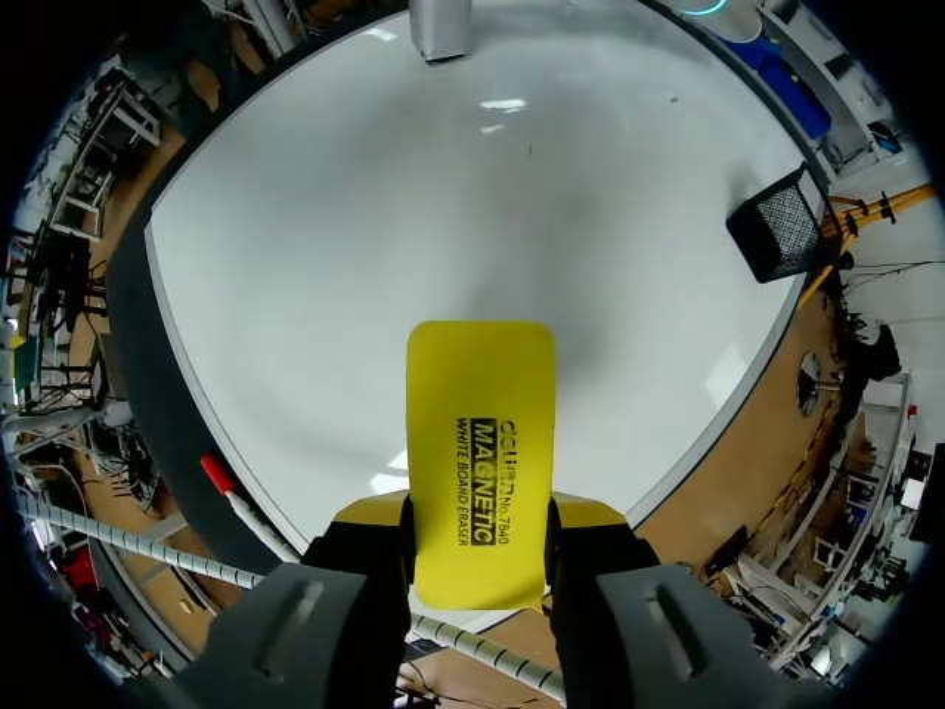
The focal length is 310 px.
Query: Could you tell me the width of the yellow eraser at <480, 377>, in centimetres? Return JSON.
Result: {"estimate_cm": 4.5}
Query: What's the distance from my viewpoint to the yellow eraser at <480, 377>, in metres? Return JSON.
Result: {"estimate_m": 0.094}
